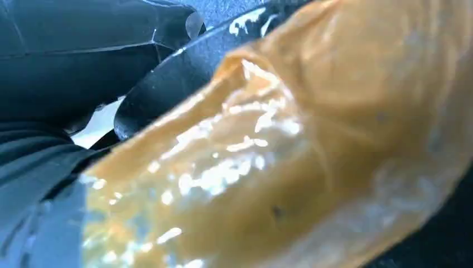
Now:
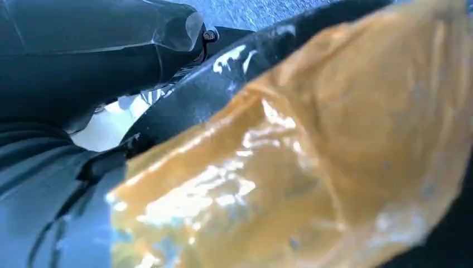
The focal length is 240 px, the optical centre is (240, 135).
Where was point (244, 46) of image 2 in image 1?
[264, 8]
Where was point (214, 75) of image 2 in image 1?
[229, 37]
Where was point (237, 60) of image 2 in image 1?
[255, 23]
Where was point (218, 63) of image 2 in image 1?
[235, 24]
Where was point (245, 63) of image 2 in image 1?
[263, 27]
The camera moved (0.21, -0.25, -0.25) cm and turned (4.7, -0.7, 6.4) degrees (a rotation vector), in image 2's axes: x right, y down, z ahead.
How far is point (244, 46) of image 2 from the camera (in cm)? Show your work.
Match in image 1: (264, 8)
Lens distortion: small
With the camera's turn undone = (264, 8) rotated by (-4.7, 0.7, -6.4) degrees = (253, 30)
Shift in y = 30 - 46 = -16 px
Pixels from centre = 30 - 135 = -105 px
Depth = (focal length × move down - pixels from centre × move ahead) / shift = (240 × (-0.25) - (-105) × (-0.25)) / (-16) = (-60 - 26.25) / (-16) = -86.25 / (-16) = 5.4 cm
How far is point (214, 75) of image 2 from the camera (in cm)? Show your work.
Match in image 1: (229, 37)
Lens distortion: small
With the camera's turn undone = (229, 37) rotated by (-4.7, 0.7, -6.4) degrees = (223, 61)
Shift in y = 61 - 75 = -14 px
Pixels from centre = 61 - 135 = -74 px
Depth = (focal length × move down - pixels from centre × move ahead) / shift = (240 × (-0.25) - (-74) × (-0.25)) / (-14) = (-60 - 18.5) / (-14) = -78.5 / (-14) = 5.6 cm
